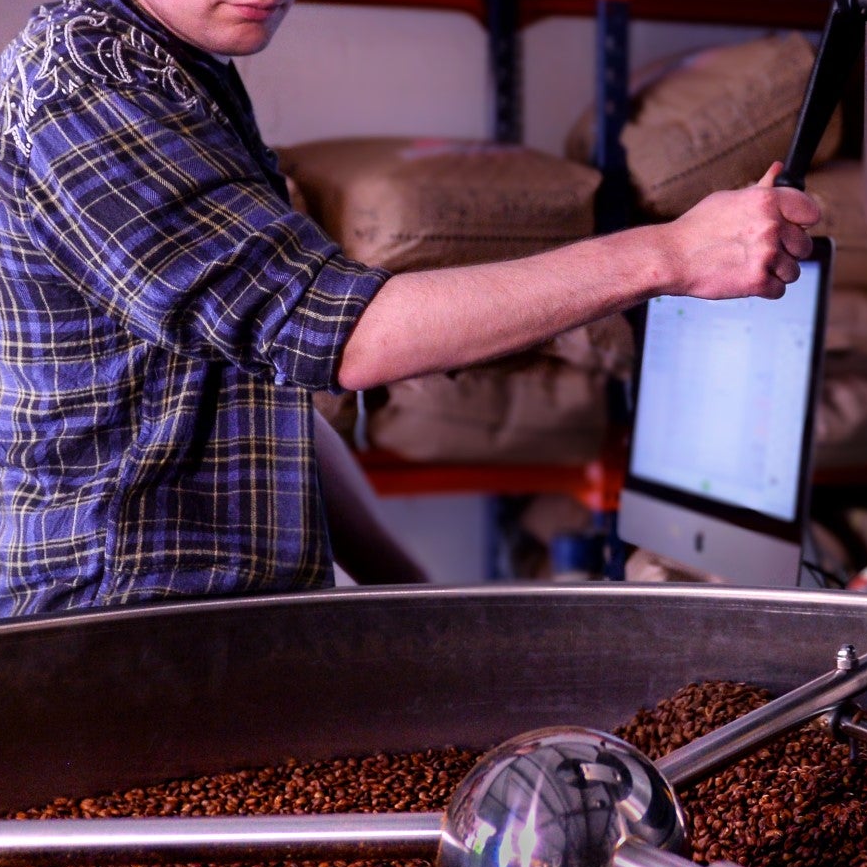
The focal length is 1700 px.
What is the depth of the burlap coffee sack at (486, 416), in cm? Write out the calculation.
Edge pixels: (368, 407), (607, 411)
True span ≈ 32.9 cm
Span in the image = √((607 − 368)² + (411 − 407)²) = 239 px
Distance = focal length × true span ÷ span in the image = 1700 × 32.9 ÷ 239 = 234.0 cm
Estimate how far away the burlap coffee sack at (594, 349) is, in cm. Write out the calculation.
Edge pixels: (542, 349), (635, 348)
True span ≈ 12.7 cm
Span in the image = √((635 − 542)² + (349 − 348)²) = 93 px
Distance = focal length × true span ÷ span in the image = 1700 × 12.7 ÷ 93 = 232.2 cm
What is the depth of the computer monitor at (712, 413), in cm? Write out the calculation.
Edge pixels: (818, 239), (786, 586)
True span ≈ 35.3 cm
Span in the image = √((818 − 786)² + (586 − 239)²) = 348 px
Distance = focal length × true span ÷ span in the image = 1700 × 35.3 ÷ 348 = 172.4 cm
